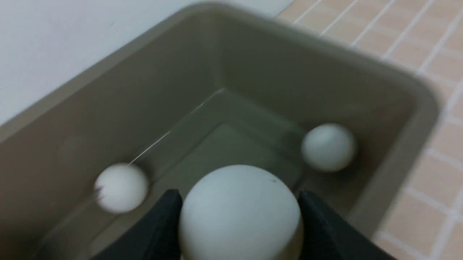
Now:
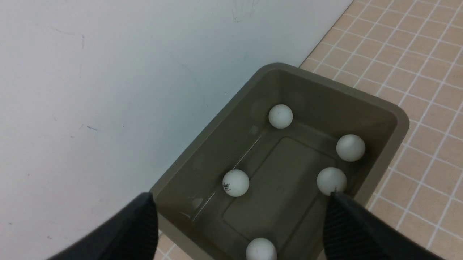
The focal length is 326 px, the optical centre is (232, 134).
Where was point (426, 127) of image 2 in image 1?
[457, 123]
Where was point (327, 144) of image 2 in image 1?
[290, 140]
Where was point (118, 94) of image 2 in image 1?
out of view
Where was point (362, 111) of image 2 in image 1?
[354, 78]
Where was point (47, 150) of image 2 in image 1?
out of view
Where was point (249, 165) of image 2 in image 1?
[157, 165]
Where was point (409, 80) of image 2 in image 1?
[424, 54]
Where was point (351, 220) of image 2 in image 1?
on the gripper
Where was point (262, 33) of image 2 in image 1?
out of view
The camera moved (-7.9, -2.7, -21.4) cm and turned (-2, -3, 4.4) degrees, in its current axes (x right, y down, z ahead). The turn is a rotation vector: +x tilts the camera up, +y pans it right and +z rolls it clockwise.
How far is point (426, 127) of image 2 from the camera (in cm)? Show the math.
Same point in image 1: (457, 123)
Lens distortion: small
With the camera's turn undone = (457, 123) rotated by (2, 3, -4.4) degrees = (482, 92)
Parallax in x = 482 - 426 = 56 px
Pixels from centre = 482 - 232 = 250 px
Depth = (focal length · move right - pixels from centre · move ahead) / parallax = (326 · (-7.9) - 250 · (-21.4)) / 56 = (-2575.4 - (-5350)) / 56 = 2774.6 / 56 = 49.5 cm
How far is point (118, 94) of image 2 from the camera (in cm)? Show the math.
Same point in image 1: out of view, so can't triangulate
Depth by eye ≈ 31.6 cm
